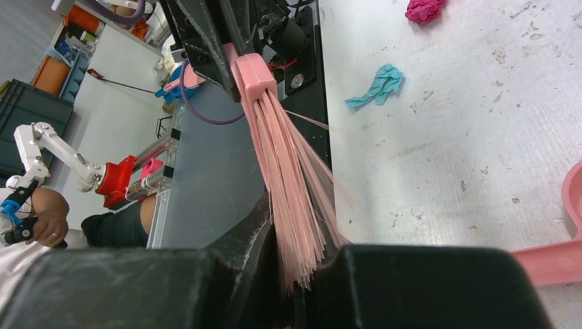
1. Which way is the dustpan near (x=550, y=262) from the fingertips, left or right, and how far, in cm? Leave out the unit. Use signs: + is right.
18.9
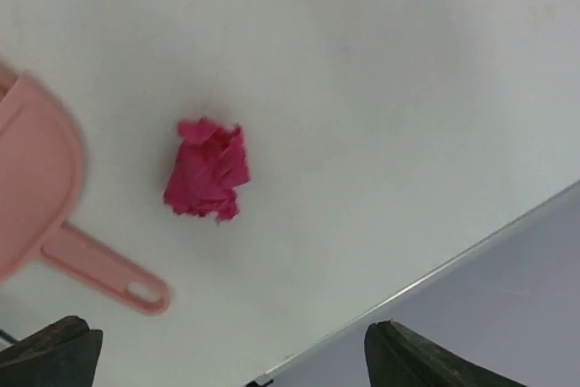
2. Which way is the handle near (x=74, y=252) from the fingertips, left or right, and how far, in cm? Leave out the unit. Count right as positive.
-8.2
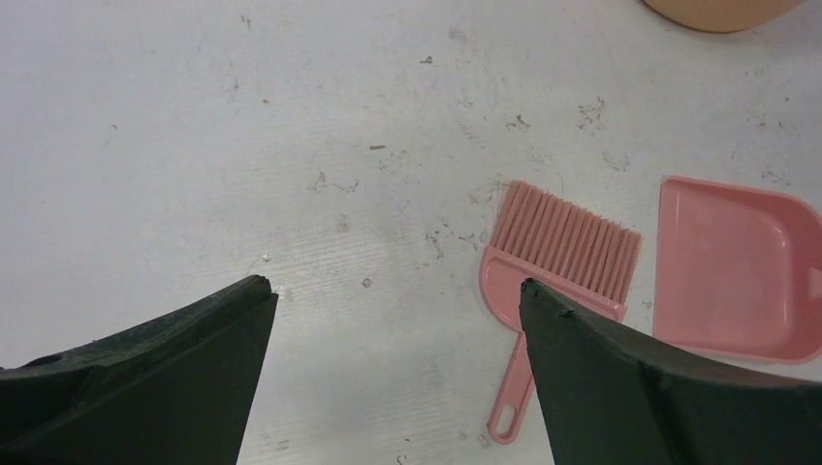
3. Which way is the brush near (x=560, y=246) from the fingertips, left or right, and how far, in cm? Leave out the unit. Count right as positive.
12.7
